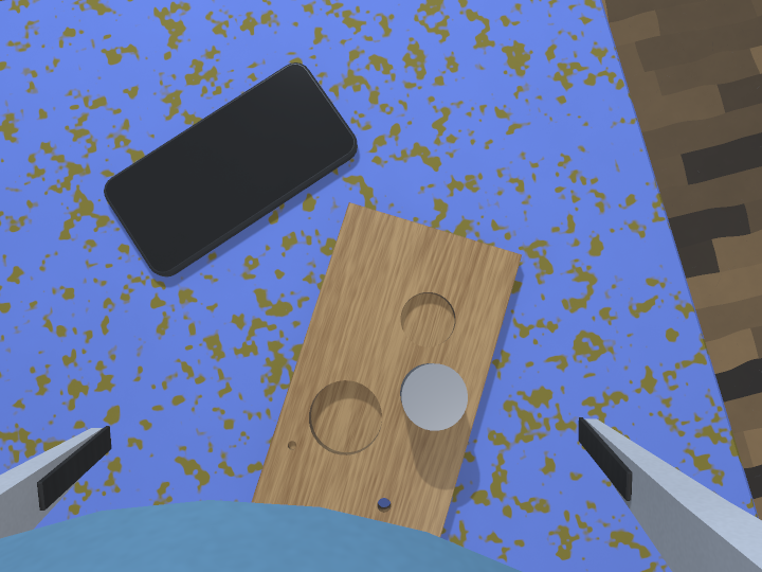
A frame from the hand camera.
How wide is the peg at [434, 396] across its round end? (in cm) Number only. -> 3
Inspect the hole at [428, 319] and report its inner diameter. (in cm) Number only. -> 3
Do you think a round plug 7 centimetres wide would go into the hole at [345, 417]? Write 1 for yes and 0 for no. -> 0
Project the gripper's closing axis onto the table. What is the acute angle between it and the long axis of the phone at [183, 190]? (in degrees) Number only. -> 33
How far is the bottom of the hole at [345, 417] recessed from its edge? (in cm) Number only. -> 1
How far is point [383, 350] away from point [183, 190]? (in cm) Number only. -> 15
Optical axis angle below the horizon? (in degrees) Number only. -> 83
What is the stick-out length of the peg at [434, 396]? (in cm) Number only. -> 3
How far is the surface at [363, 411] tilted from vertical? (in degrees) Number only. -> 90
